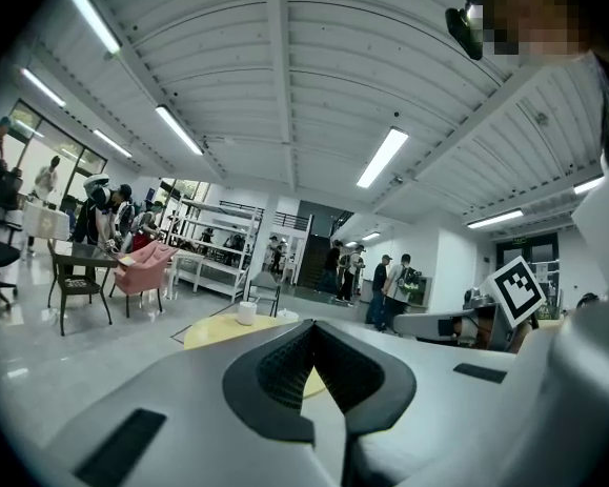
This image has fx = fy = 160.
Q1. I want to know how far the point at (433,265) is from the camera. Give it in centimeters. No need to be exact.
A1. 287

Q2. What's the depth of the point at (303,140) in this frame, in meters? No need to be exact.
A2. 2.34

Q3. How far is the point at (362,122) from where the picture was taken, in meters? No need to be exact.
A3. 1.71

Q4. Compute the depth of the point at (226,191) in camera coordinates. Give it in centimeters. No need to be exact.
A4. 658

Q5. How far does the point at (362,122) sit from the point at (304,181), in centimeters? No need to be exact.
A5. 210

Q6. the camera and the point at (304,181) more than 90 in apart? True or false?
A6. true

